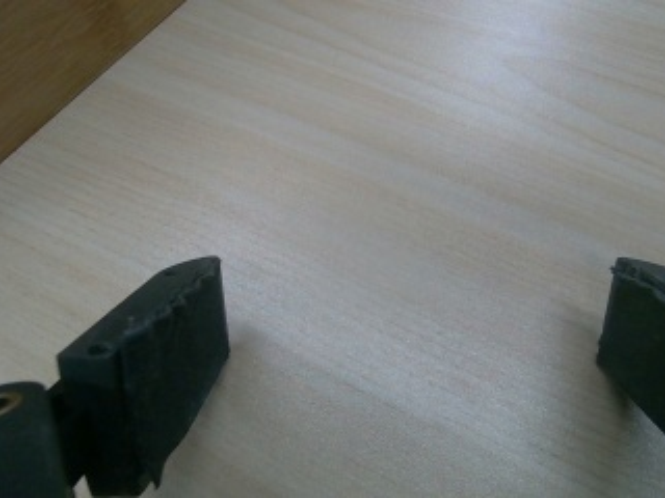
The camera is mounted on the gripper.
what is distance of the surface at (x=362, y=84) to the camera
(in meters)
0.142
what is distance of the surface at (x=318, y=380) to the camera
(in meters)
0.100
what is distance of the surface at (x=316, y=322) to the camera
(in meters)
0.106
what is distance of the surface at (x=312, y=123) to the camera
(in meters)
0.135
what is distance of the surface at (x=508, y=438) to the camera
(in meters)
0.091
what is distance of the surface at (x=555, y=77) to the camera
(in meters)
0.138
